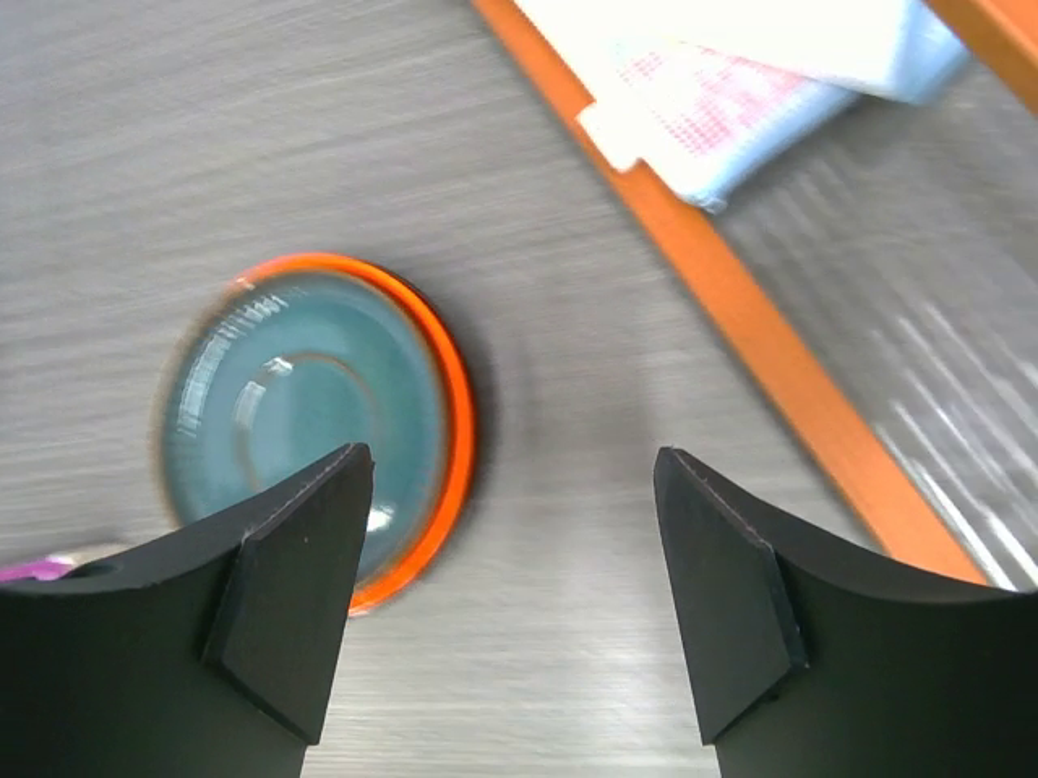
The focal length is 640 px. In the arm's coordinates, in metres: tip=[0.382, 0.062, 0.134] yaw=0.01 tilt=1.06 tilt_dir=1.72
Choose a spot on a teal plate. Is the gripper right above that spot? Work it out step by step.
Teal plate: at (312, 363)
Going straight down, the gripper lands at: (580, 479)
Offset right in the picture ≈ -0.111 m
Offset up in the picture ≈ 0.047 m
Picture right, in the arm's axes = (cos(yaw), sin(yaw)) = (cos(0.01), sin(0.01)) = (1.000, 0.010)
Picture up, in the arm's axes = (-sin(yaw), cos(yaw)) = (-0.010, 1.000)
Move = offset right × picture right + offset up × picture up = -0.111 × (1.000, 0.010) + 0.047 × (-0.010, 1.000) = (-0.111, 0.046) m
Goal = tip + move = (0.382, 0.062) + (-0.111, 0.046) = (0.271, 0.108) m
Distance to move = √((-0.111)² + 0.046²) = 0.120 m
Lined up (within 0.02 m)? 0.120 ≥ 0.02, so no
